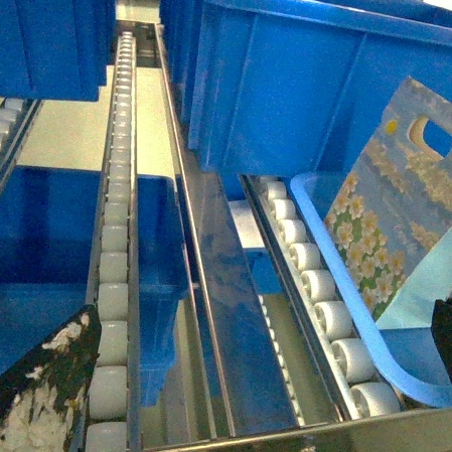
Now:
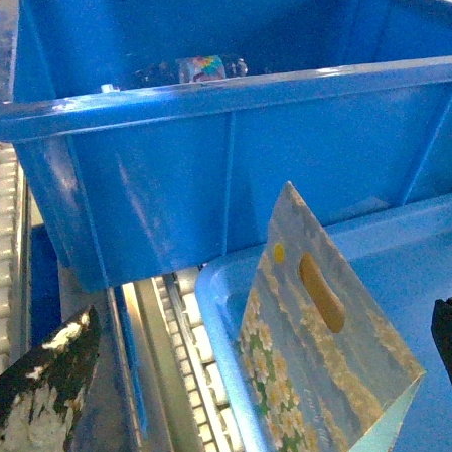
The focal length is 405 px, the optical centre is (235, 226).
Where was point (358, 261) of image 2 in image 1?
hidden
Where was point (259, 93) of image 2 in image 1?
[389, 23]
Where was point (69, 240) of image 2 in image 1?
[215, 112]
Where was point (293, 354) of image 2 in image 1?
[390, 201]
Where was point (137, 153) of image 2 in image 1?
[291, 48]
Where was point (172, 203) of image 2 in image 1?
[296, 104]
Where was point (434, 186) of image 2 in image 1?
out of view
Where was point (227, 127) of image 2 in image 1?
[358, 46]
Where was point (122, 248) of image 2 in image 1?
[246, 134]
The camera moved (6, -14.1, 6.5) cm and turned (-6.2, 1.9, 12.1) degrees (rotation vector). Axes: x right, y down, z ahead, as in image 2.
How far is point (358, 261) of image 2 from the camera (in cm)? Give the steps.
Match in image 1: hidden, so can't triangulate
Estimated depth: about 38.7 cm
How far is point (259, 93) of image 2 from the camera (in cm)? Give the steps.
Match in image 1: (389, 23)
Lens distortion: small
With the camera's turn undone = (389, 23) rotated by (6.2, -1.9, -12.1) degrees = (331, -61)
Shift in y = -61 - 93 = -154 px
Pixels from centre = -61 - 226 = -287 px
Depth = (focal length * move down - pixels from centre * move ahead) / shift = (405 * (-14.1) - (-287) * 6.5) / (-154) = (-5710.5 - (-1865.5)) / (-154) = -3845 / (-154) = 25.0 cm
